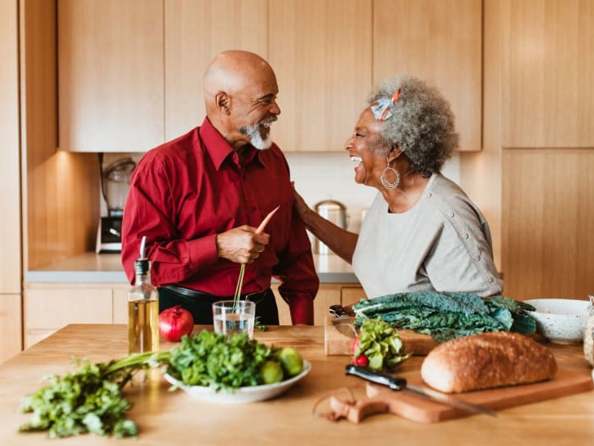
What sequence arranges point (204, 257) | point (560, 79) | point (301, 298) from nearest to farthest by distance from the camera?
point (204, 257), point (301, 298), point (560, 79)

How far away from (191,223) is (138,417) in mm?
1029

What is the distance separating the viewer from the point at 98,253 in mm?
3728

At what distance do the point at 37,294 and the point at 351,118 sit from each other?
1.72m

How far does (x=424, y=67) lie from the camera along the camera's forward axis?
3.36m

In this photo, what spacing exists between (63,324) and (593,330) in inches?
98.0

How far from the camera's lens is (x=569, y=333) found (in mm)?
1611

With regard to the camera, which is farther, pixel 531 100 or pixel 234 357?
pixel 531 100

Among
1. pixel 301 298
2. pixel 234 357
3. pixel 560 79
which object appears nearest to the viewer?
pixel 234 357

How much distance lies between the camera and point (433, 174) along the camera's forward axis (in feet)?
7.60

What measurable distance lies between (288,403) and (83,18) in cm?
275

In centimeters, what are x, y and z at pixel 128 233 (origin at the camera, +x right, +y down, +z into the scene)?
(-50, 3, 206)

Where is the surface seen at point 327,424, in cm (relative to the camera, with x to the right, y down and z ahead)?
(5, 34, 114)

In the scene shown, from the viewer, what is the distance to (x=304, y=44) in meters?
3.39

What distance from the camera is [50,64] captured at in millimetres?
3382

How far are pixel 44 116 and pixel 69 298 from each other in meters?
0.89

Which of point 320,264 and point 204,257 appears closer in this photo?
point 204,257

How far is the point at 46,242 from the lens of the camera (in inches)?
132

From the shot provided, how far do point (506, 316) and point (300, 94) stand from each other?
209 cm

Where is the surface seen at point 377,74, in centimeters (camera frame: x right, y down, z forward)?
(40, -74, 339)

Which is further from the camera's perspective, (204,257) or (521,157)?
(521,157)

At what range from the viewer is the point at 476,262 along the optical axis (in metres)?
2.05

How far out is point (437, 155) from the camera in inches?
90.4
